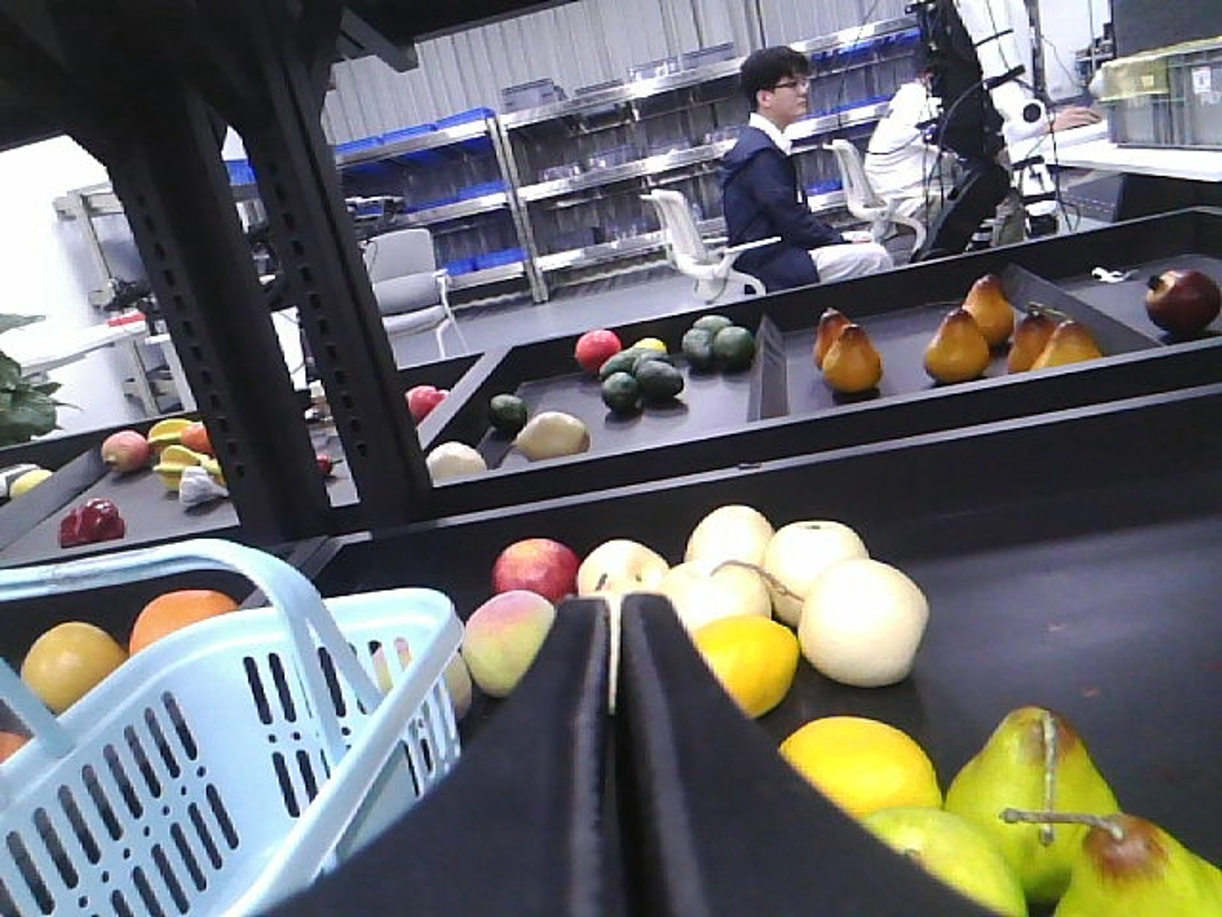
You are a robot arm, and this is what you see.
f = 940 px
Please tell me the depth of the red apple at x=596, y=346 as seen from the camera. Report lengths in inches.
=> 62.0
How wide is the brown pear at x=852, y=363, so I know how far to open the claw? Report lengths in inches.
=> 2.8
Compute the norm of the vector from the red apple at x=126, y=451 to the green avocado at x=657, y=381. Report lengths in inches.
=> 39.2
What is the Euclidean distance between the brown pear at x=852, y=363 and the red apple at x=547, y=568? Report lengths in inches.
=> 22.7
